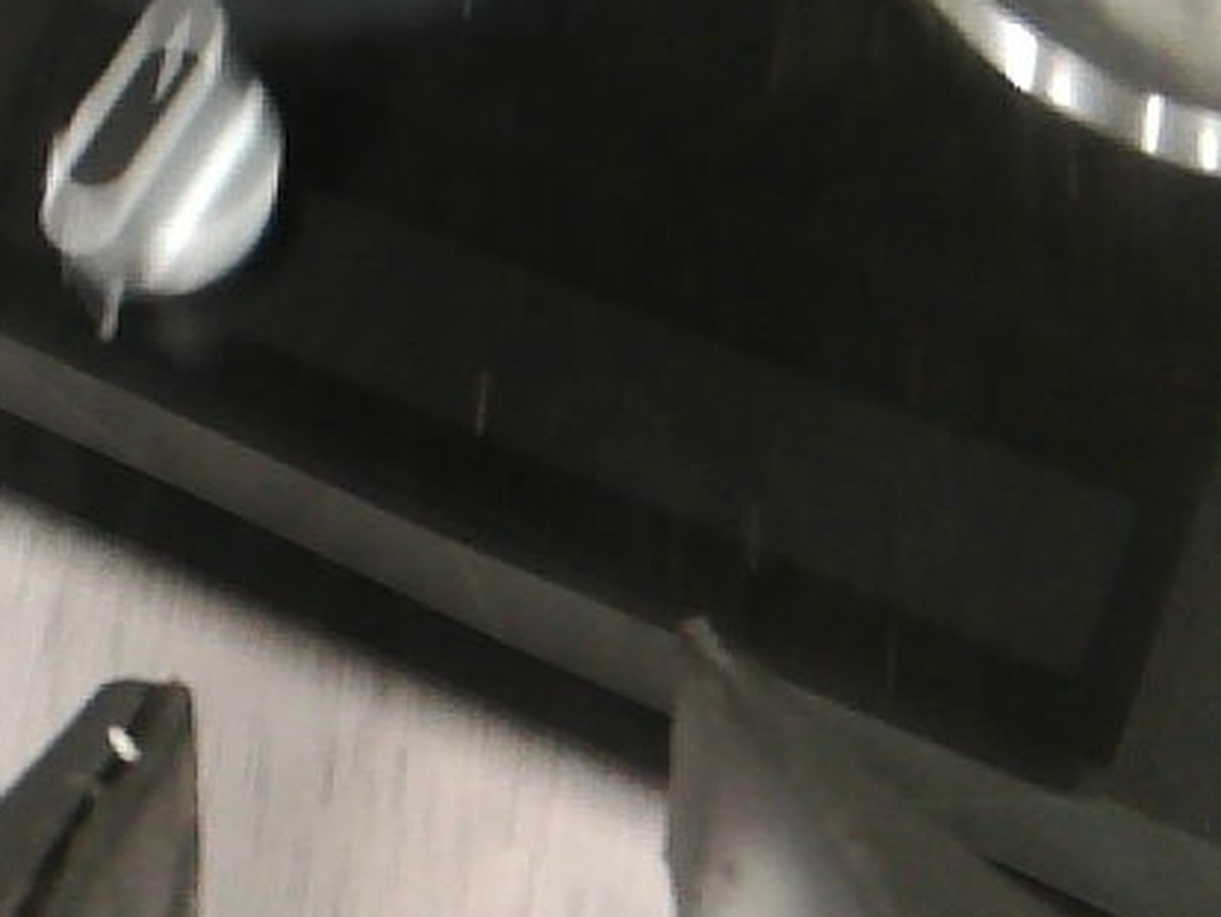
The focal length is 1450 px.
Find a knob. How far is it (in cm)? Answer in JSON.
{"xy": [166, 160], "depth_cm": 25.3}
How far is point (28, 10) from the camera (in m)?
0.311
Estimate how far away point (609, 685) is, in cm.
25.3
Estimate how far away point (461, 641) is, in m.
0.258
